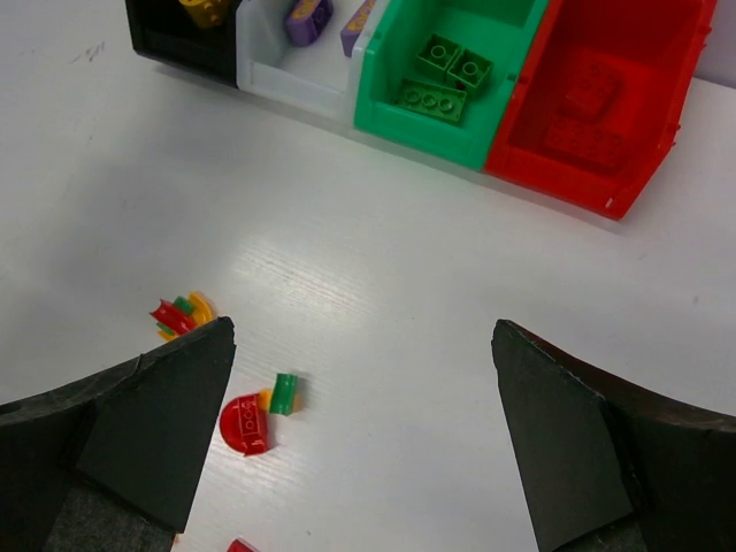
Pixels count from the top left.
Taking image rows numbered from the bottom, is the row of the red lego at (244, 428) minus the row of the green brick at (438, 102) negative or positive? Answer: Negative.
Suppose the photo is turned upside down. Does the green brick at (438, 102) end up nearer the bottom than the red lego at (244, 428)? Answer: Yes.
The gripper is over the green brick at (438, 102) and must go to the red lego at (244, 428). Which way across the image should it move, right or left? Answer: Left.
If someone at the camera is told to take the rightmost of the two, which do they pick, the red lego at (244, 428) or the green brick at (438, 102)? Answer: The green brick.
